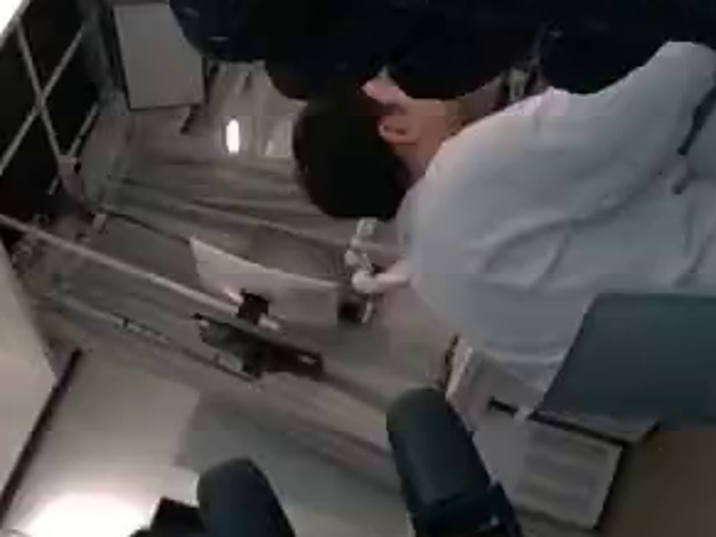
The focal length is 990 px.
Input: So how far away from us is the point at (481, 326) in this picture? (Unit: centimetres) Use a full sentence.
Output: The camera is separated from the point at (481, 326) by 108.8 cm.
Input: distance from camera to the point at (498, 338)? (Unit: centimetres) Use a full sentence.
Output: From the lens, the point at (498, 338) is about 109.9 cm away.
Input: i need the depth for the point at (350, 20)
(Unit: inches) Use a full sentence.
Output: The z-distance from the camera to the point at (350, 20) is 4.8 in.
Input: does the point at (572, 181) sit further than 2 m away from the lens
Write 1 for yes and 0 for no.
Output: 0
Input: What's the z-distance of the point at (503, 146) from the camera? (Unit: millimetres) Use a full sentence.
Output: From the lens, the point at (503, 146) is about 974 mm away.
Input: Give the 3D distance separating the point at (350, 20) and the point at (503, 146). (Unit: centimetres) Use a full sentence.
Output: Going straight from the point at (350, 20) to the point at (503, 146) covers 86.9 cm.
